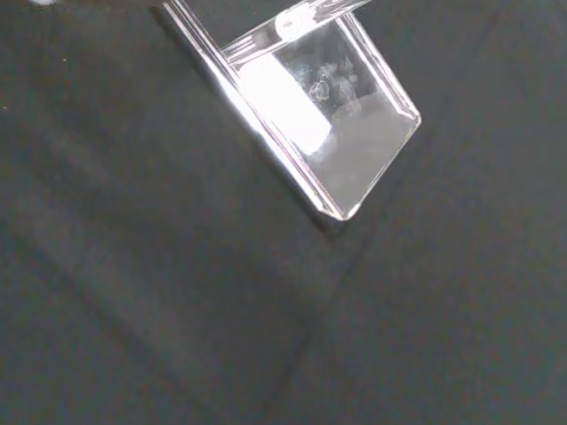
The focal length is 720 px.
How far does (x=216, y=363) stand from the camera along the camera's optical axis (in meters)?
0.33

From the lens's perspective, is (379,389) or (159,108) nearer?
(159,108)

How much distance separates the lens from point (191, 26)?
34.3 centimetres

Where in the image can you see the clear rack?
(332, 125)

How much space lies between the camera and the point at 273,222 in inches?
14.21

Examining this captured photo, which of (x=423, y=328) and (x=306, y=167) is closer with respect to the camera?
(x=306, y=167)

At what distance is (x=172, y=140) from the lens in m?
0.33

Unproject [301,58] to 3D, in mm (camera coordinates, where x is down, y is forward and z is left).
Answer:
(-82, 381, -9)

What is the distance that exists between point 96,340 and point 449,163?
9.77 inches

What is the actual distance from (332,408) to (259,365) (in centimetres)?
5.0

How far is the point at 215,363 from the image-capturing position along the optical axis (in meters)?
0.33

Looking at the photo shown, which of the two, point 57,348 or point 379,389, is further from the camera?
point 379,389

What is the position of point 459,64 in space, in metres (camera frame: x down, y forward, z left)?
(-0.095, 0.467, -0.113)

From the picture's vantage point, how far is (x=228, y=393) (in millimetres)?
334

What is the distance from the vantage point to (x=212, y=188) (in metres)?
0.34

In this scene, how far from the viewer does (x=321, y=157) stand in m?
0.38

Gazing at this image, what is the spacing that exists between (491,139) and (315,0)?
18.7 cm

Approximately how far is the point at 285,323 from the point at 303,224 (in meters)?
0.05
